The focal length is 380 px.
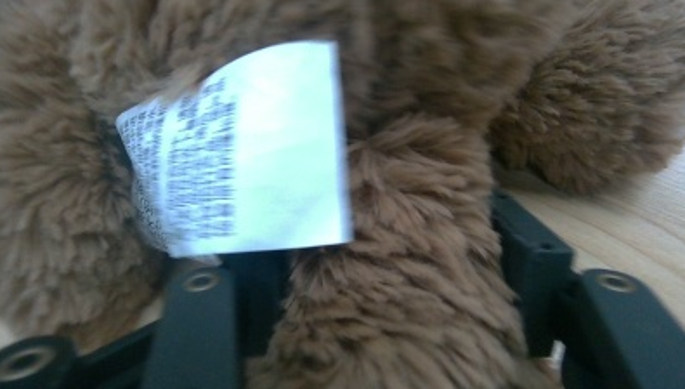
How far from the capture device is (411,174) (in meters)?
0.080

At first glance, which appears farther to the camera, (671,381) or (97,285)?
(97,285)

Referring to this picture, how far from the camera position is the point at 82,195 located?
0.320ft

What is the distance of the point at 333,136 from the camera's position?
76mm

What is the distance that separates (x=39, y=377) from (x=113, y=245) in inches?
2.08

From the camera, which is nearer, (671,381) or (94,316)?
(671,381)

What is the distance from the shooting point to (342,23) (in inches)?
2.86

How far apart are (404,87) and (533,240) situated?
0.135 feet

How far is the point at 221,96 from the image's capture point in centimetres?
8.0

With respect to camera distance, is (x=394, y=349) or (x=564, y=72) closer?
(x=394, y=349)

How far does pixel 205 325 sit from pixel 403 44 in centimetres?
6.3

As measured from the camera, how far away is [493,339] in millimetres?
71

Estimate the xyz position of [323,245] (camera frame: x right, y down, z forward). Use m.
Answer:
(-0.004, 0.011, 0.078)

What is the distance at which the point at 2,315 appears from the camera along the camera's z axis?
0.096 meters

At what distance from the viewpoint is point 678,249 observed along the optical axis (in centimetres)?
12.3

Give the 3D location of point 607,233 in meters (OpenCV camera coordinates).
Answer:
(0.094, 0.014, 0.131)

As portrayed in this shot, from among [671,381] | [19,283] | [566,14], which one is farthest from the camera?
[19,283]

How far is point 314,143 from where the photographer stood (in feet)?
0.251

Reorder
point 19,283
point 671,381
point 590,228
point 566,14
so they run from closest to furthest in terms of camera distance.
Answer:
point 671,381 → point 566,14 → point 19,283 → point 590,228

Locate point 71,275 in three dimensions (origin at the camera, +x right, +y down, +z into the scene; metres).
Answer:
(-0.070, 0.021, 0.098)

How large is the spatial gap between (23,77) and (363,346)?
3.98 inches
